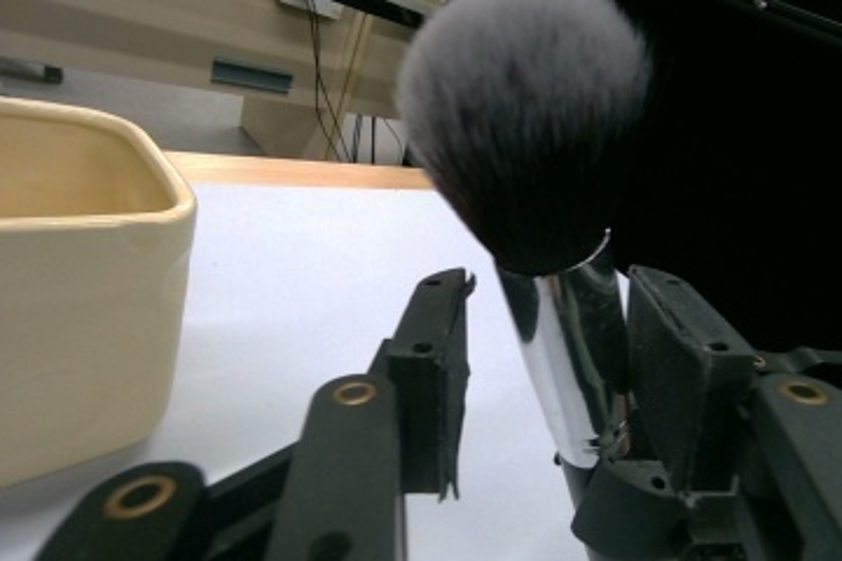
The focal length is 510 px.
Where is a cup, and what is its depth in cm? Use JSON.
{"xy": [83, 305], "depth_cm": 15.0}
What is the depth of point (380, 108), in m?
1.691
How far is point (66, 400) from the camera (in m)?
0.166
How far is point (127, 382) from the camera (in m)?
0.178
